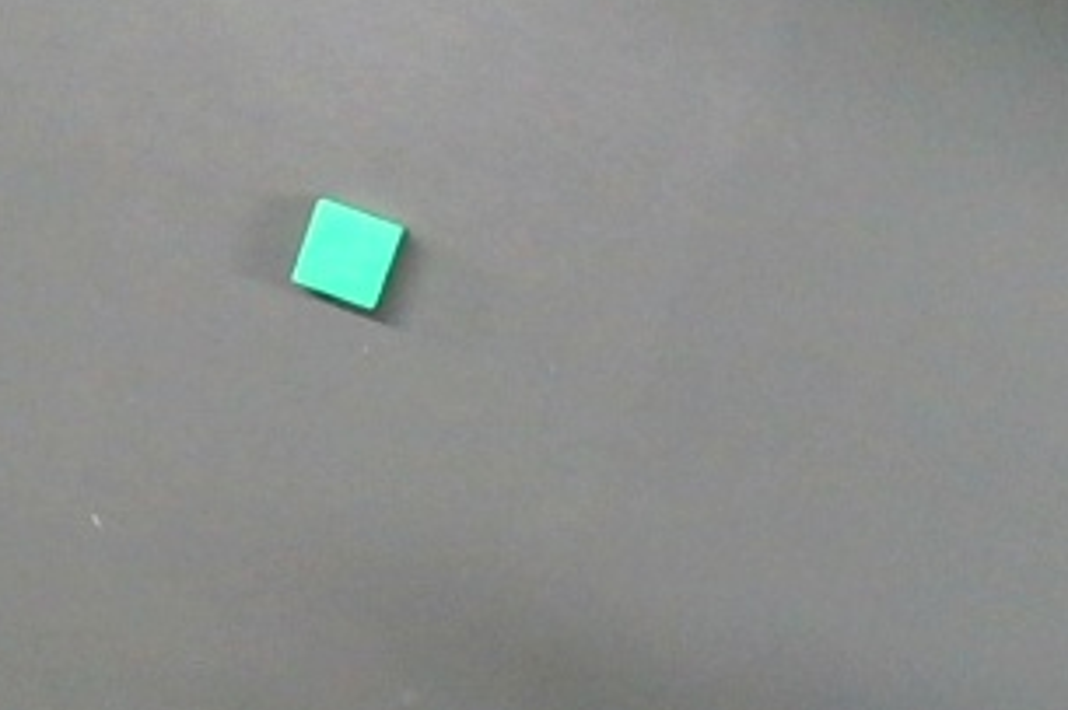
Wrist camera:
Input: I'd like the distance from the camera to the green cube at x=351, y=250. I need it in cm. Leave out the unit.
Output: 54.7
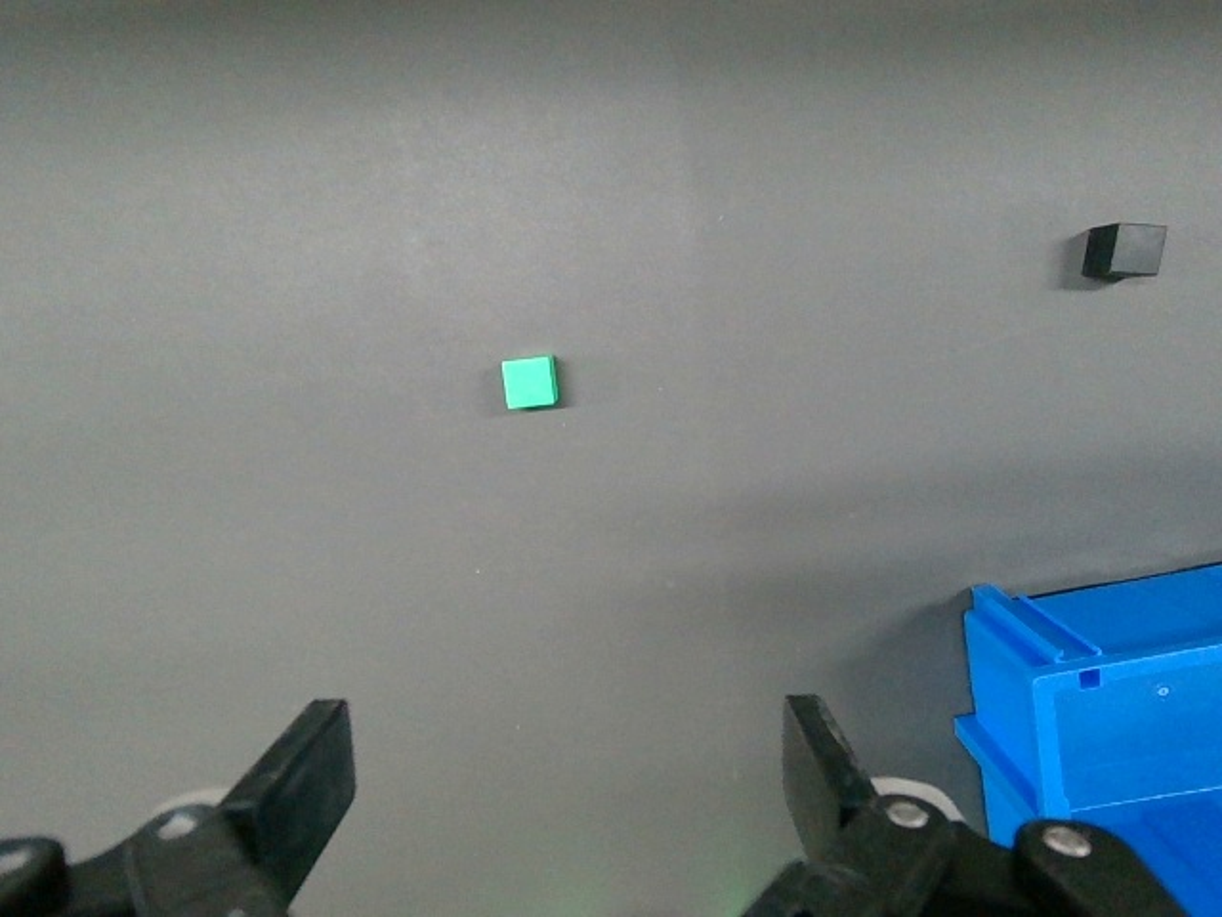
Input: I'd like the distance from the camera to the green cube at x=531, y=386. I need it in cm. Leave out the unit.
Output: 55.1
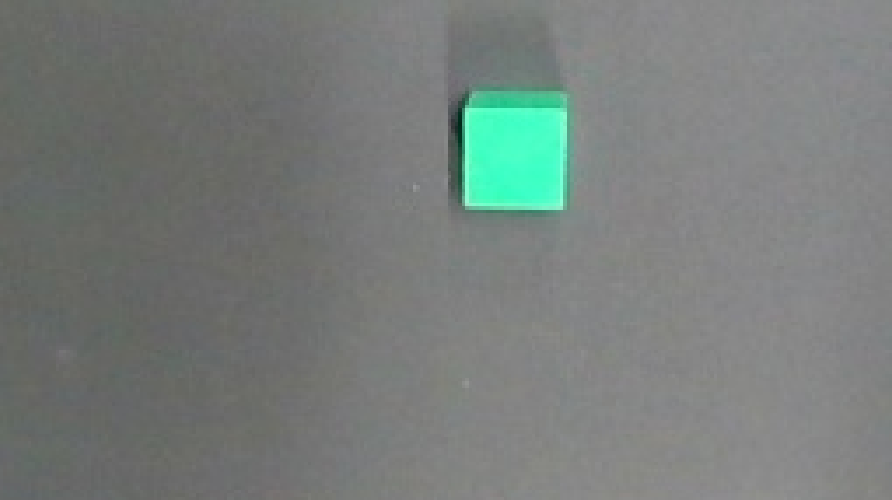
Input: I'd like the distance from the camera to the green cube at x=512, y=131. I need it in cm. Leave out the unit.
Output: 46.4
